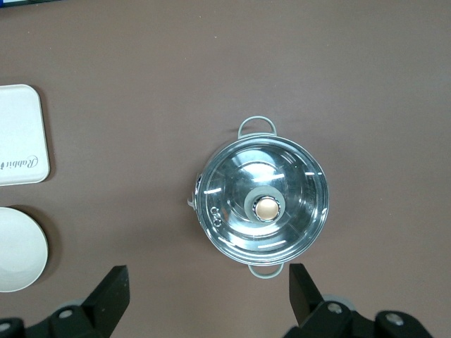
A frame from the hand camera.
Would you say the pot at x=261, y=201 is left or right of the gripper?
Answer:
right
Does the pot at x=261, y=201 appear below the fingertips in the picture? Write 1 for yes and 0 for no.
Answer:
0
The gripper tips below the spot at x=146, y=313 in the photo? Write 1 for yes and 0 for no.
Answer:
0
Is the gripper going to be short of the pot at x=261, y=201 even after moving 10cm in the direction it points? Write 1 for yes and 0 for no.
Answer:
1
